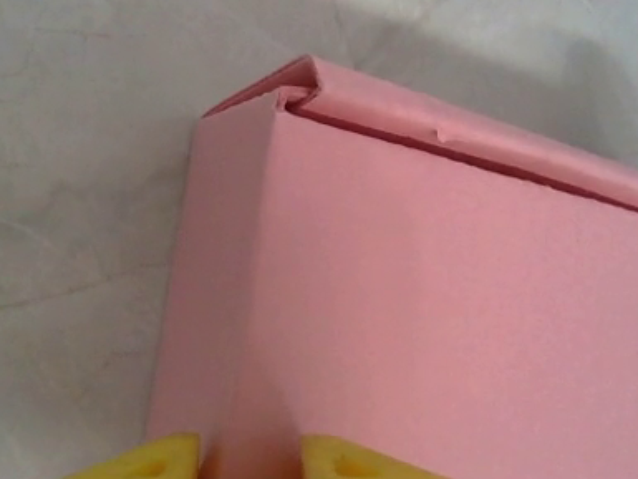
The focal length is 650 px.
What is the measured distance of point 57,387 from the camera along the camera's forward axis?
11.2 cm

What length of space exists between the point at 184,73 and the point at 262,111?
0.034 m

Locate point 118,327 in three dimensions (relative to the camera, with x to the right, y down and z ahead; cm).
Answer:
(-3.7, 1.6, 11.8)

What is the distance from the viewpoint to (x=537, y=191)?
12.1cm

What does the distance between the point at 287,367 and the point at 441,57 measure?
96 millimetres

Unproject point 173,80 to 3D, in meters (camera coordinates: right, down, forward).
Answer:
(-0.028, -0.031, 0.123)

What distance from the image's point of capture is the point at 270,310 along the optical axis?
93 millimetres

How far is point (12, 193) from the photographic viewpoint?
107 mm

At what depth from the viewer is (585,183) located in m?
0.126

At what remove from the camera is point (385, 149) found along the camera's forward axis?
103 millimetres

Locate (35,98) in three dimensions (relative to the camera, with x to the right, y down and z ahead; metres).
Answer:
(-0.050, -0.025, 0.109)

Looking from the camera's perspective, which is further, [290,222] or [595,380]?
[595,380]

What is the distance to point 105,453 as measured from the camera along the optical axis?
11.7cm

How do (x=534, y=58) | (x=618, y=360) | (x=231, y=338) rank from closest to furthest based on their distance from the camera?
(x=231, y=338) → (x=618, y=360) → (x=534, y=58)

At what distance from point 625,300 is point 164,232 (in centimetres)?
9.1

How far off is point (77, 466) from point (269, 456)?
0.045 meters

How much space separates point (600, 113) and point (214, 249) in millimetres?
134

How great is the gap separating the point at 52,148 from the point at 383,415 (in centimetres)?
7.2

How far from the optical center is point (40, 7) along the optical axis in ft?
0.356

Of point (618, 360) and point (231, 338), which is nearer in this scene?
point (231, 338)

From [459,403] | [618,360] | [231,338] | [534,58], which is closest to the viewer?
[231,338]

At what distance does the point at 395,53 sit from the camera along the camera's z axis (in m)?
0.152

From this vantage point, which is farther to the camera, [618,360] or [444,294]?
[618,360]
